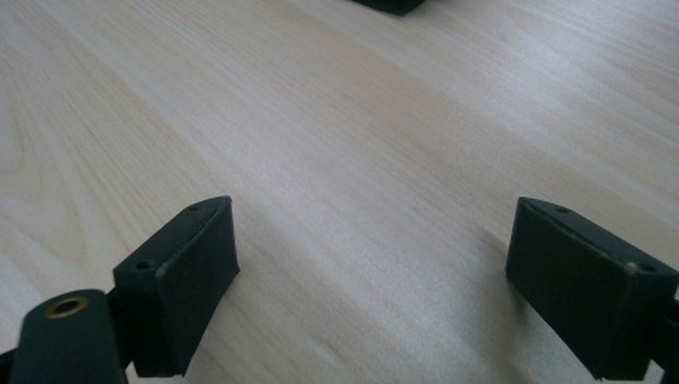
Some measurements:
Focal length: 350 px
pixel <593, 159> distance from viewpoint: 4.9 inches.
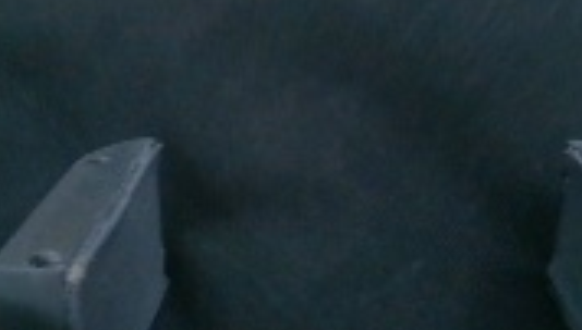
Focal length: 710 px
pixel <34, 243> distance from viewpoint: 2.8 inches.
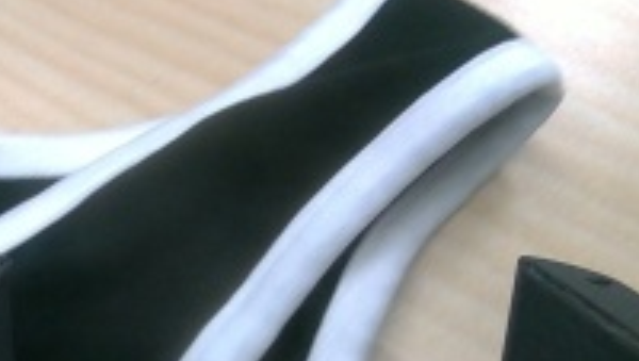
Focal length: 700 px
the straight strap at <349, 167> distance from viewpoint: 4.8 inches.
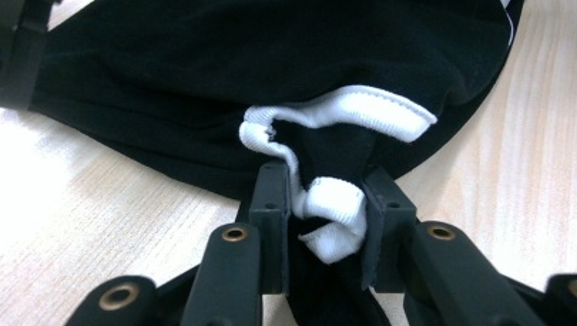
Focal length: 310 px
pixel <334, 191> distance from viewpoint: 3.3 inches.
